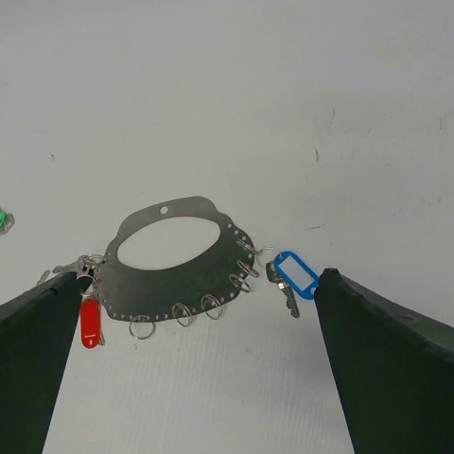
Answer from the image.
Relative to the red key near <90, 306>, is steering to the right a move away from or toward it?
away from
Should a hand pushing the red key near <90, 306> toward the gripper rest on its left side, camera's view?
yes
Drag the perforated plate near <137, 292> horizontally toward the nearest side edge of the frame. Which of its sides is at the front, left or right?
left
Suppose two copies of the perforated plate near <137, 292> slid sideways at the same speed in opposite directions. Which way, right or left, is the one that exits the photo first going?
left
